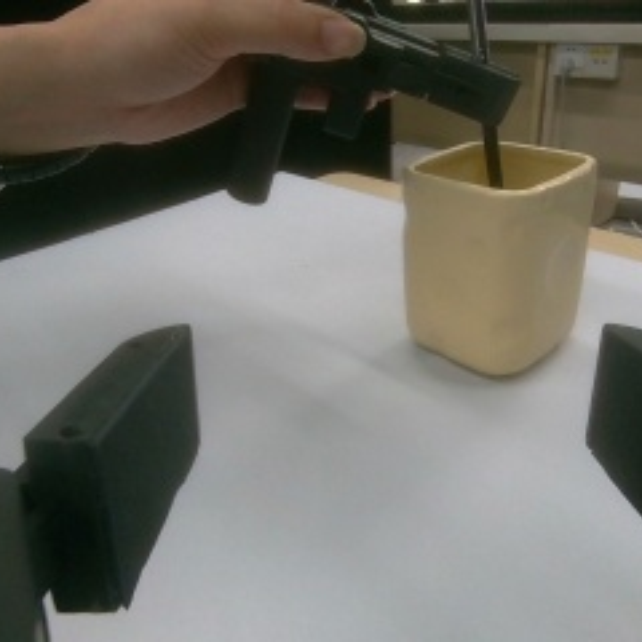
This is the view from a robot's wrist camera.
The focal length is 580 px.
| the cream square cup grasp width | 96 mm |
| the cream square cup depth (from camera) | 280 mm |
